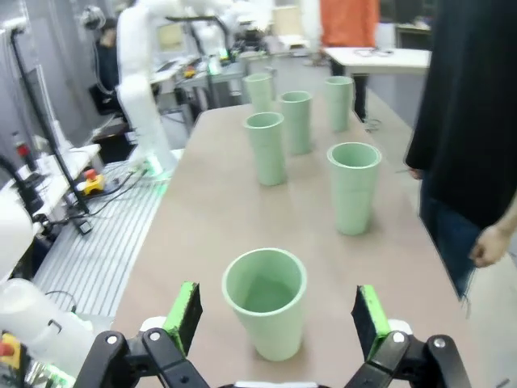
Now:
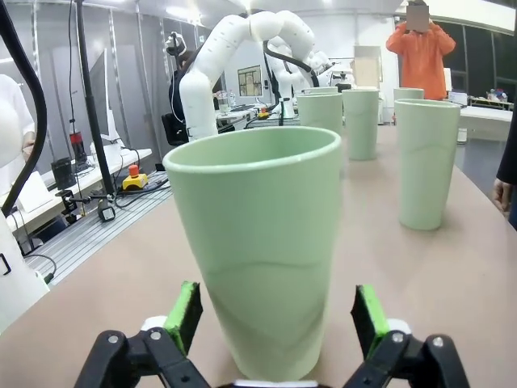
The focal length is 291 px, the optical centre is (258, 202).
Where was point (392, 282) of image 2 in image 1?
[335, 283]
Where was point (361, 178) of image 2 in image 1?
[303, 178]
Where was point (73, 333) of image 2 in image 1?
hidden
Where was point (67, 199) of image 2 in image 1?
[45, 223]
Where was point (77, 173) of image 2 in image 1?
[38, 188]
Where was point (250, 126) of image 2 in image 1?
[179, 87]
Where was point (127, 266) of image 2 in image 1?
[157, 300]
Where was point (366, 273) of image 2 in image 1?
[319, 278]
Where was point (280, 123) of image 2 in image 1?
[209, 80]
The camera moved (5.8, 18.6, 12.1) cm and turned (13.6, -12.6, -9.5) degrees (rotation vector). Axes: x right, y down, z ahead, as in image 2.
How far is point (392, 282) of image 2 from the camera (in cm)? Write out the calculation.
Same point in image 1: (335, 283)
Lens distortion: too large to triangulate
Depth ~ 26.8 cm
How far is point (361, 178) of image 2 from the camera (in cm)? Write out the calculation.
Same point in image 1: (303, 178)
Lens distortion: small
Corrected for the turn = (303, 178) rotated by (-13.6, 12.6, 9.5) degrees = (371, 262)
Parallax in y = 262 - 178 = 84 px
Pixels from centre = 262 - 202 = 60 px
Depth = (focal length * move down - pixels from centre * move ahead) / parallax = (291 * 18.6 - 60 * 12.1) / 84 = (5412.6 - 726) / 84 = 4686.6 / 84 = 55.8 cm
